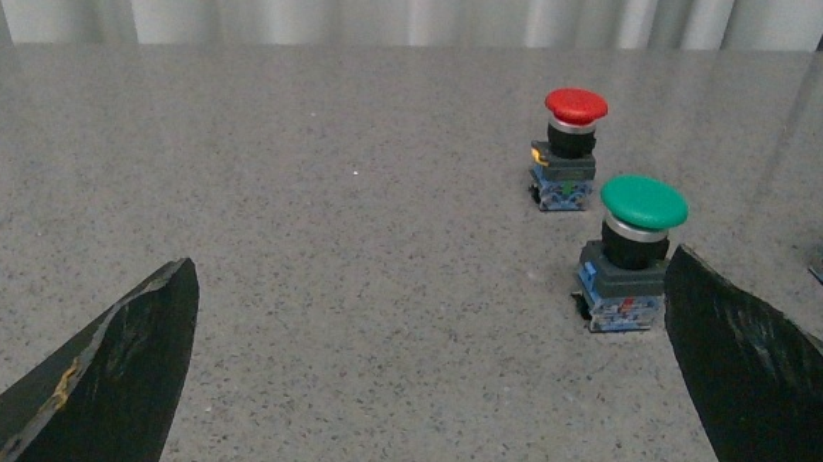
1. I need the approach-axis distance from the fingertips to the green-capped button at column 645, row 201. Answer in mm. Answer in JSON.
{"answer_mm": 134}
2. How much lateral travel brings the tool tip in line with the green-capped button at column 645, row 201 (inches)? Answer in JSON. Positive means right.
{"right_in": 4.6}
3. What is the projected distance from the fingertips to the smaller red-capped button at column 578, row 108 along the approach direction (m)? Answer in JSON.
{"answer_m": 0.233}
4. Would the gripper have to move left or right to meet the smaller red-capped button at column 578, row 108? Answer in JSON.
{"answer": "right"}
